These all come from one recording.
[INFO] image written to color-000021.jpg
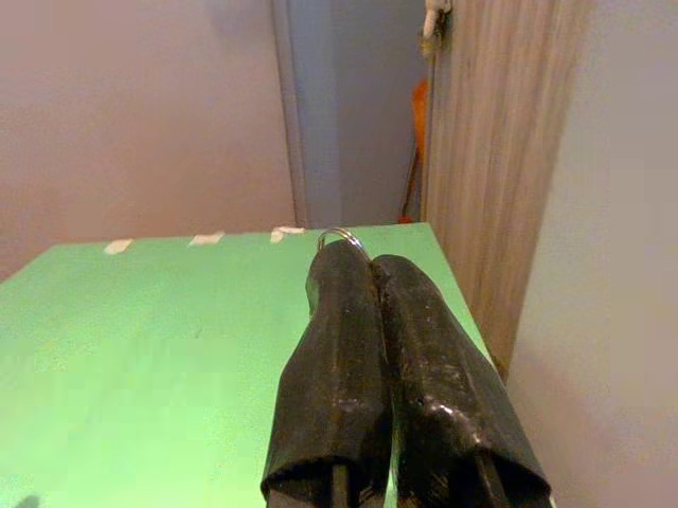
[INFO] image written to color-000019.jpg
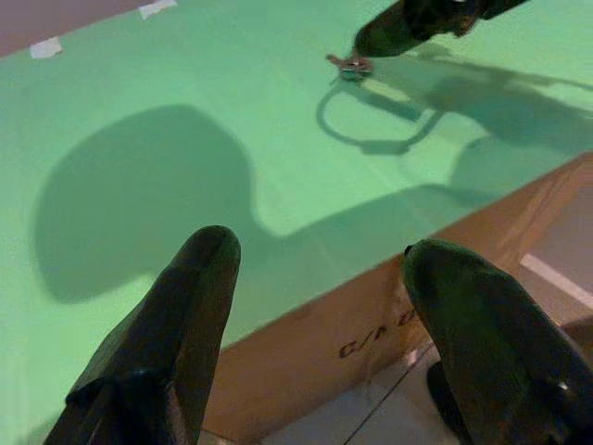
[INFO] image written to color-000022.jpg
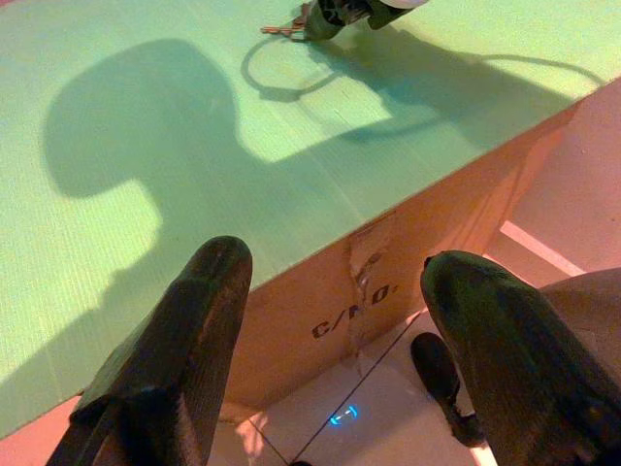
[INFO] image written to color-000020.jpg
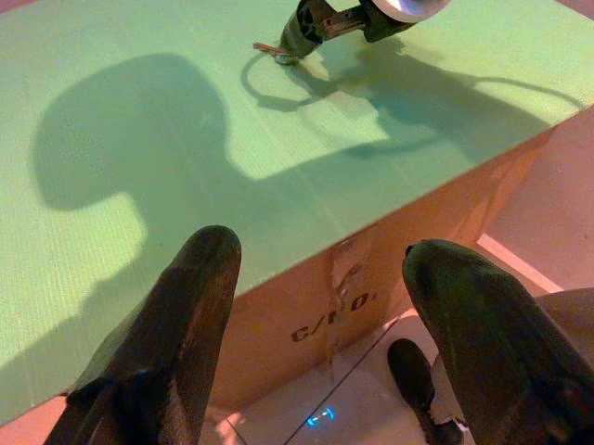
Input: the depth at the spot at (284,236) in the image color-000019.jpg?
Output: ~234mm
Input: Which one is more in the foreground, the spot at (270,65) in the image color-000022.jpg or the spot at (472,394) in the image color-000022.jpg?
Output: the spot at (472,394) in the image color-000022.jpg
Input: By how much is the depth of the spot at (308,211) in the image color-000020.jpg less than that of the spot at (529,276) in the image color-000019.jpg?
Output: 432mm
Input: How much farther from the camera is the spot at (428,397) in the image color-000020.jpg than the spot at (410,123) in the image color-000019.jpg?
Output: 345mm
